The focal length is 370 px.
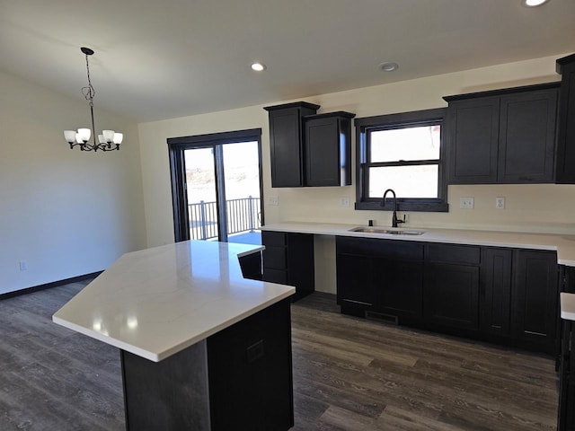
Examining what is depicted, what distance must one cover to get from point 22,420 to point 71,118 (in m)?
4.25

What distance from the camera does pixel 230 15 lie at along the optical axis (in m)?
2.95

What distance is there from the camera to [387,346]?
3.13 m

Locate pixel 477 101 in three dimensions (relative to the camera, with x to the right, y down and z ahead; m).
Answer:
(1.61, -0.97, 3.12)

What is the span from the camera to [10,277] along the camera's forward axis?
4.73m

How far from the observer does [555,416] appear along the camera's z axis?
7.11ft

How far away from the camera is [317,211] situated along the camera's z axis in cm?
454

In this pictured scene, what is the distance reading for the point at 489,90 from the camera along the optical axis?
3342 millimetres

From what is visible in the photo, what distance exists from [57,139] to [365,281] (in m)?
4.57

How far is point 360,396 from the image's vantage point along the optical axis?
95.8 inches

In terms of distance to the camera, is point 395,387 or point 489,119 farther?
point 489,119

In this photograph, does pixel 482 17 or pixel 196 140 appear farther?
pixel 196 140

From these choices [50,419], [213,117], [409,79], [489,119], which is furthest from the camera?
[213,117]

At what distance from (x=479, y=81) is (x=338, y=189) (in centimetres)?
177

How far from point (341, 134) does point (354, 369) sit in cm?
236

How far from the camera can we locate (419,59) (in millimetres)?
3320

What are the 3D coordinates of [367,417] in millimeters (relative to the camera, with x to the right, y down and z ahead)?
(479, 1221, 2215)

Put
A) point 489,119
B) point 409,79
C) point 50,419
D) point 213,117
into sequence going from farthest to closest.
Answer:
point 213,117 → point 409,79 → point 489,119 → point 50,419

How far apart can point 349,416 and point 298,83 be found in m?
3.24

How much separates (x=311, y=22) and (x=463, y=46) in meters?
1.27

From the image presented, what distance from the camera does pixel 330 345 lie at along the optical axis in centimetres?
318

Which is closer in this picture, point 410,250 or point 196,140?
point 410,250

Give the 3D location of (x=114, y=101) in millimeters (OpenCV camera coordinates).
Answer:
(-2453, -1625, 5215)
